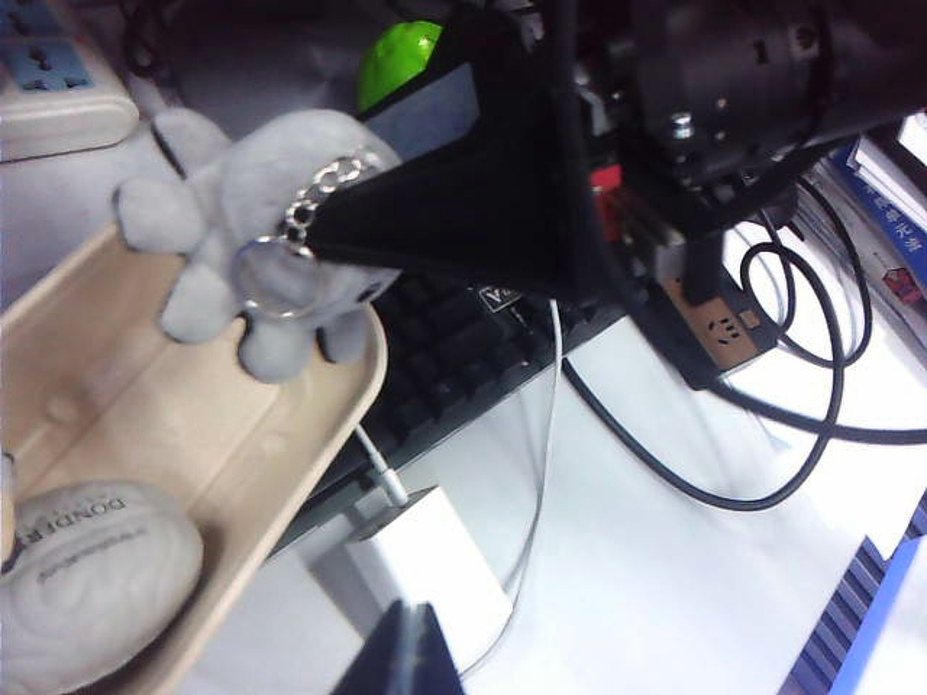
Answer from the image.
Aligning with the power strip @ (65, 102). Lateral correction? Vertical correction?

Move the gripper 19.9 centimeters left and 2.8 centimeters up.

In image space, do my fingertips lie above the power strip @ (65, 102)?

No.

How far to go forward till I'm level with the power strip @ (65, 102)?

It's 28.3 centimeters.

